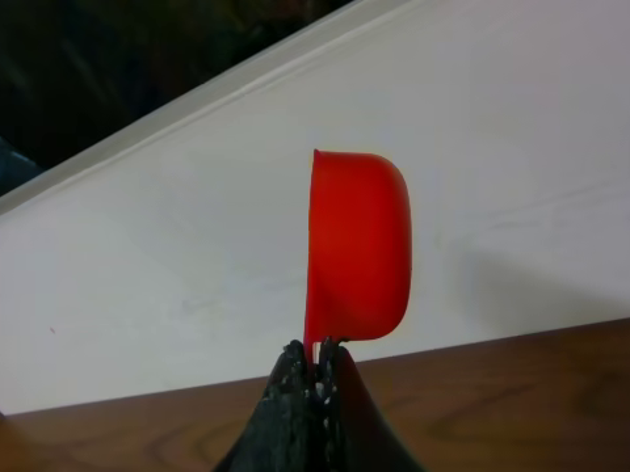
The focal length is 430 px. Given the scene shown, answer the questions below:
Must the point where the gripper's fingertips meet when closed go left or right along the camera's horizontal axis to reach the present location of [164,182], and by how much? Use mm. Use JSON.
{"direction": "left", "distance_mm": 170}

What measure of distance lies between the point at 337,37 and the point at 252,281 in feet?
0.969

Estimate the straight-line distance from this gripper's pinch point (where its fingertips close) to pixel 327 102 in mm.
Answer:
347

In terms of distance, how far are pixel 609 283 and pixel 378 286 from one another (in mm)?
444

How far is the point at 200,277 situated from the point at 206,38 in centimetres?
75.0

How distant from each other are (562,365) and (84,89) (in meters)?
1.168

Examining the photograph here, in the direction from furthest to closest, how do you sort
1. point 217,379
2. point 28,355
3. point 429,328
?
point 28,355
point 217,379
point 429,328

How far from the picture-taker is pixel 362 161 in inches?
4.41

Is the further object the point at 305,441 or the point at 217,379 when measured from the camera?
the point at 217,379

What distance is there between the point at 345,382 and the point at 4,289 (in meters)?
0.751

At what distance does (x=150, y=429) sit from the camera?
2.056ft

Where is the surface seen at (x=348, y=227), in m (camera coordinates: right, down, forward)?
(0.008, -0.002, 0.100)

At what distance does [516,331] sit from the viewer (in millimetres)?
489

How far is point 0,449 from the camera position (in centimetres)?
77.2

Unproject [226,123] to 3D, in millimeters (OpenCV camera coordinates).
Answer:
(-91, -115, 432)

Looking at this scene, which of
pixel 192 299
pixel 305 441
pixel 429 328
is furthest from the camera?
pixel 192 299

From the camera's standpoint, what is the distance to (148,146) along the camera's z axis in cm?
46.4

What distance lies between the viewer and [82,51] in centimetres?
104.0

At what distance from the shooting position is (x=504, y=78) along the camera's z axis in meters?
0.363

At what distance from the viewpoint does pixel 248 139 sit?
43.6cm

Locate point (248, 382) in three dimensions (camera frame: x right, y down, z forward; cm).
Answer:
(-9.7, 21.3, 61.9)

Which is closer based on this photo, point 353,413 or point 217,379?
point 353,413

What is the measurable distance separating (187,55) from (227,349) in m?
0.810

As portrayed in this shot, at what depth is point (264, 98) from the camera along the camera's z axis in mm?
412

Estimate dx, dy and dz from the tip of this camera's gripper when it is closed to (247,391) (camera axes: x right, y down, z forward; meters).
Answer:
(-0.094, 0.187, 0.509)

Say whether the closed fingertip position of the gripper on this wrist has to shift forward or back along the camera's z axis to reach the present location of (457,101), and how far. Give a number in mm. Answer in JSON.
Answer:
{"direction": "forward", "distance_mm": 284}

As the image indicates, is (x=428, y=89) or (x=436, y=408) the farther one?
(x=436, y=408)
